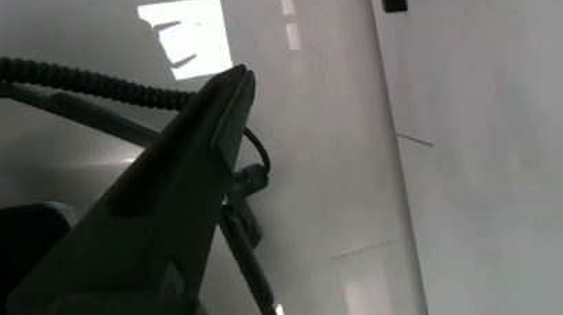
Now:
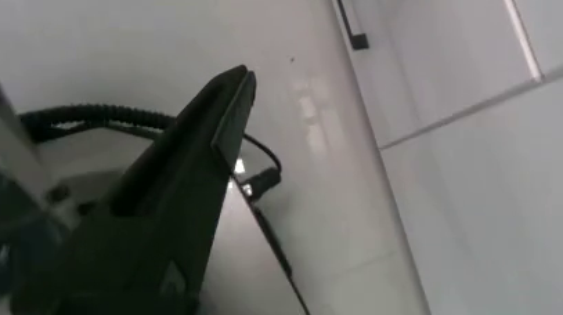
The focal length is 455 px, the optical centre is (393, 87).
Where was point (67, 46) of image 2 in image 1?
out of view
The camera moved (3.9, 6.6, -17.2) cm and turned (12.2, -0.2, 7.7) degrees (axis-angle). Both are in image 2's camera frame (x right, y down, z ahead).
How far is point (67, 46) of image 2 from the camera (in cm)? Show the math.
In image 1: out of view, so can't triangulate
Depth by eye ≈ 69.0 cm
